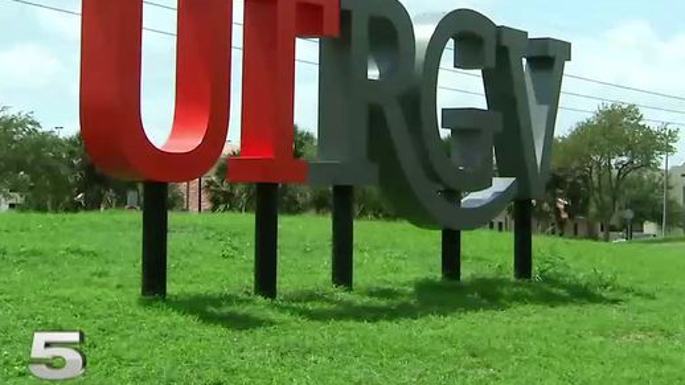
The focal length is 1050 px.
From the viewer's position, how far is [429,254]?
1981 cm

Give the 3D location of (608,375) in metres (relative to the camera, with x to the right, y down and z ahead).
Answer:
(2.41, 1.65, 9.39)

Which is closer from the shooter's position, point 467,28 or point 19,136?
point 467,28

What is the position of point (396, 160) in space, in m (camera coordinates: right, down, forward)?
(0.75, -0.44, 14.57)

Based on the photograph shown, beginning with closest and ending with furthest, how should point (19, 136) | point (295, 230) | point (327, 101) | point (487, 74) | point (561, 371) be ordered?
point (561, 371), point (327, 101), point (487, 74), point (295, 230), point (19, 136)

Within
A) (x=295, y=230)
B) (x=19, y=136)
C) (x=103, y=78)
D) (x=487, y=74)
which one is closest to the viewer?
(x=103, y=78)

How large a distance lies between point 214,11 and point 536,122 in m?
7.50

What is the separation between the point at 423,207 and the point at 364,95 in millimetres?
2118

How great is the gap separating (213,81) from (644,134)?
28846 mm

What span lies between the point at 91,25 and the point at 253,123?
258 centimetres

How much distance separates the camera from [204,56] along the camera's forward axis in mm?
12236

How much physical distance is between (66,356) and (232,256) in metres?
9.02

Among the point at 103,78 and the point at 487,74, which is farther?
the point at 487,74

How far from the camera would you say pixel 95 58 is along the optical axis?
11.3 metres

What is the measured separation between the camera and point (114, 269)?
1477 cm

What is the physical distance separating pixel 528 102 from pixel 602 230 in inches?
818

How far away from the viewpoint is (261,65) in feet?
42.8

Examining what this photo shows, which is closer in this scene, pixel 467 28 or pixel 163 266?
pixel 163 266

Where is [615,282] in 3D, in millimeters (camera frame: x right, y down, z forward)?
(4259, 1403, 16184)

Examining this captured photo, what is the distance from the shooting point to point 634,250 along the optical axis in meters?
9.34

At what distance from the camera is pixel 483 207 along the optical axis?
16.4m

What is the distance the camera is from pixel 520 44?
17008mm

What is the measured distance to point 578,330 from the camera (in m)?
12.0
